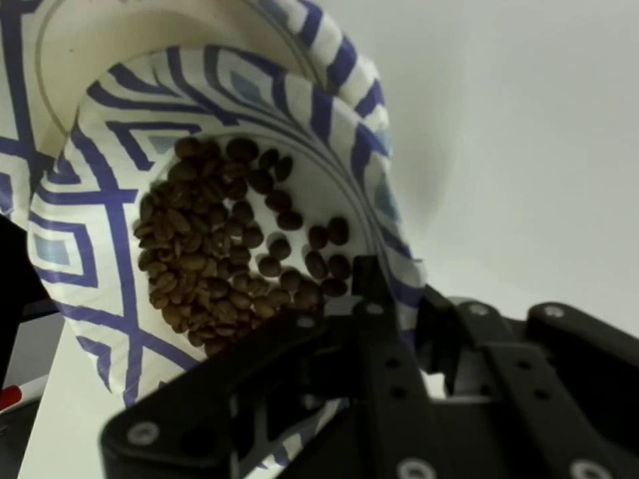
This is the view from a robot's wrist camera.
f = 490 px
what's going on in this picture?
a black gripper is at the edge of a blue and white patterned paper bowl with coffee beans in it, with another similarly patterned dish beside it on a white surface.

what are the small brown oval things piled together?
they look like roasted coffee beans.

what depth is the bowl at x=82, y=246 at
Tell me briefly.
Around 19.2 centimeters.

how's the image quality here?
a bit soft and dim

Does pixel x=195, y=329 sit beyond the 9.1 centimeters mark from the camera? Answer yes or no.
Yes.

